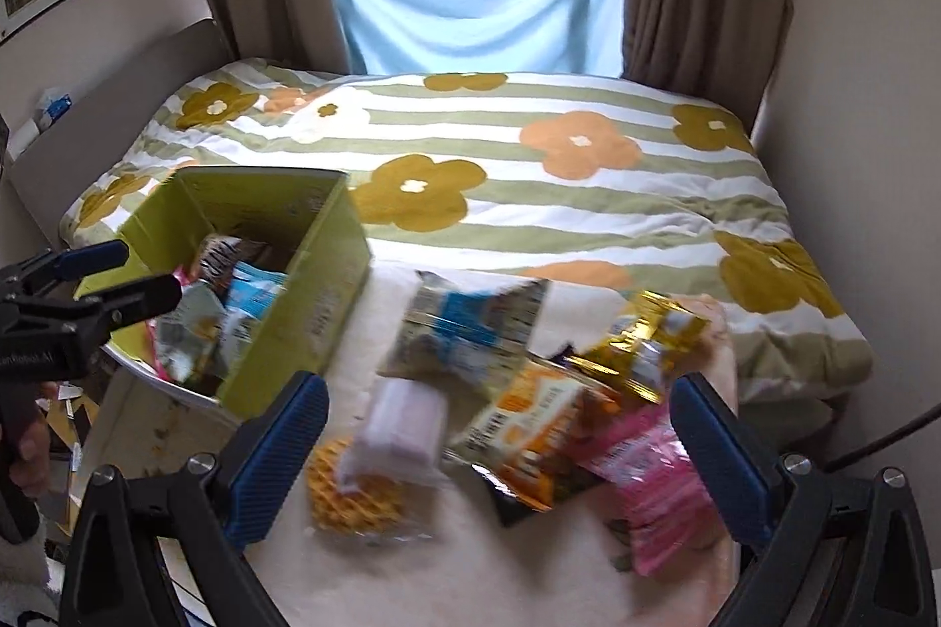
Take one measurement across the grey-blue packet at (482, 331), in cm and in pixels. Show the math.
Physical span ≈ 10.8 cm
Edges: (405, 313), (528, 343)
Span in pixels = √((528 - 405)² + (343 - 313)²) = 127 px
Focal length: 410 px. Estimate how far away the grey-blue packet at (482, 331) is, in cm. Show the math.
Depth = focal length × physical span / span in pixels = 410 × 10.8 / 127 = 34.9 cm
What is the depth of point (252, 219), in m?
0.446
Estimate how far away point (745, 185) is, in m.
0.782
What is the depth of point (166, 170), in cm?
83.4
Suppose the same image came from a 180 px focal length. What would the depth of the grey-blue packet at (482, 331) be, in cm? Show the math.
Depth = focal length × physical span / span in pixels = 180 × 10.8 / 127 = 15.3 cm
